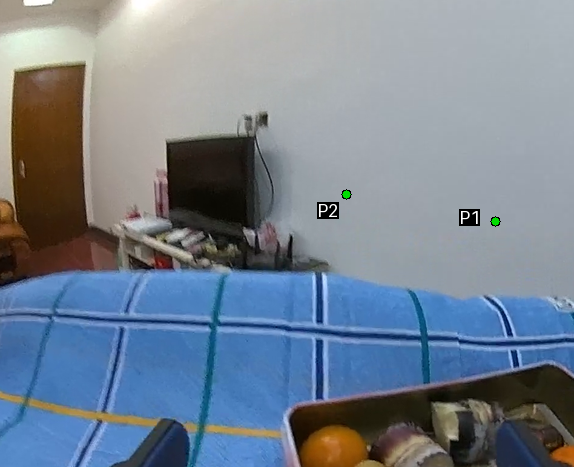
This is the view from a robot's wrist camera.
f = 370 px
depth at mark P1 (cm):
108
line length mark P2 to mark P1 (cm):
62
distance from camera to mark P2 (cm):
150
